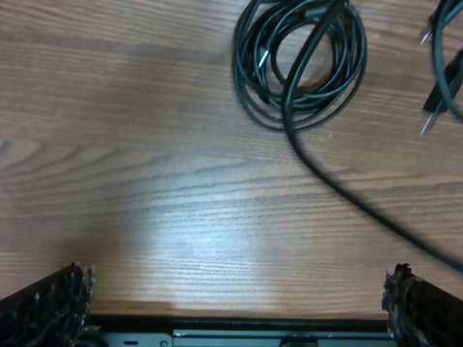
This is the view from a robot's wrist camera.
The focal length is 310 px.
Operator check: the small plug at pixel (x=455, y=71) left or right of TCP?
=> Right.
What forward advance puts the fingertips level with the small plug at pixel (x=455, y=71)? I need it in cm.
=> About 22.0 cm.
